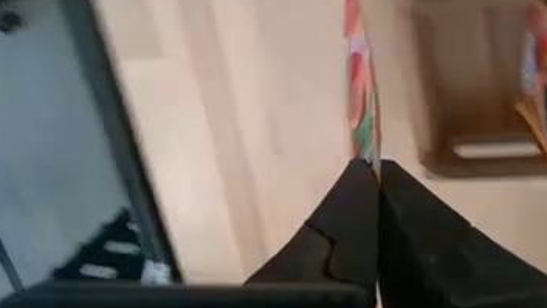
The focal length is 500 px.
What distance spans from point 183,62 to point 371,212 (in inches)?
11.21

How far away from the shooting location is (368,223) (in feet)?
0.25

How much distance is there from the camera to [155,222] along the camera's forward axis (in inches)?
17.31

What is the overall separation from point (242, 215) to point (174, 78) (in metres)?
0.12

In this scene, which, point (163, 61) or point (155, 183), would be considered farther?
point (155, 183)

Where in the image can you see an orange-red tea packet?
(361, 79)

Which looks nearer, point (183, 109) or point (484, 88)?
point (484, 88)

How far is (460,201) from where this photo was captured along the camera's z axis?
12.29 inches

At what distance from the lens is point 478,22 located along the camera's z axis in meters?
0.25

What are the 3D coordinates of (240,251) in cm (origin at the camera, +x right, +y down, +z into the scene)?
(-2.5, 7.8, 41.8)

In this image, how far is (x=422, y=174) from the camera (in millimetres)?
310

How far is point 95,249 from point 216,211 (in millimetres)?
310

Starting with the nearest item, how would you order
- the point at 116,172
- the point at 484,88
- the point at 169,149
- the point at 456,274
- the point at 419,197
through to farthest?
the point at 456,274
the point at 419,197
the point at 484,88
the point at 169,149
the point at 116,172

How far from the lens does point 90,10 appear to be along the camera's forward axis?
0.35 metres

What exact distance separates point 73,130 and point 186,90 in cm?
13.1

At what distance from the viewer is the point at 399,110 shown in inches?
11.67

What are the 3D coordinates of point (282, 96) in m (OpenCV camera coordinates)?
(0.007, -0.038, 0.326)

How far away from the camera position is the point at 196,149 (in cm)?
38.0
